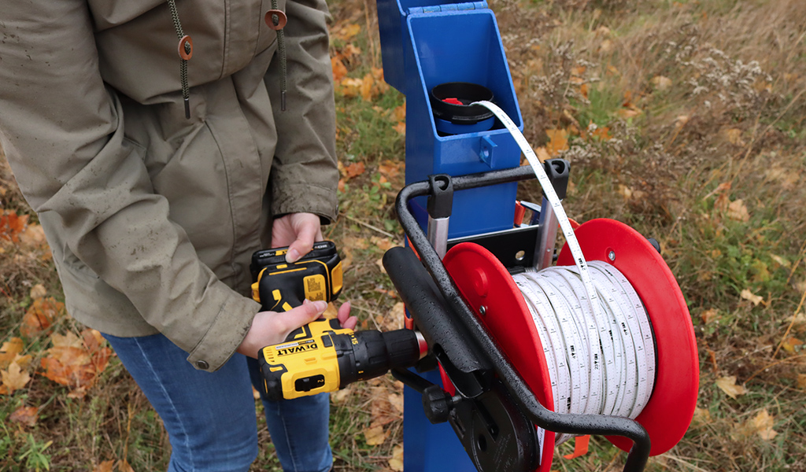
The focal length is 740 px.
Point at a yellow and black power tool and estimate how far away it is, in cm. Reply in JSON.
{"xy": [321, 337], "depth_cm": 71.7}
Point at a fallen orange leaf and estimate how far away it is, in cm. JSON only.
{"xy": [75, 361], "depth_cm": 128.8}
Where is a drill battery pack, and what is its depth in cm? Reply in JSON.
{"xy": [296, 277], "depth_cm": 83.5}
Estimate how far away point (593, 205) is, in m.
1.598
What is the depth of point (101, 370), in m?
1.273
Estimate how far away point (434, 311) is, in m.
0.637
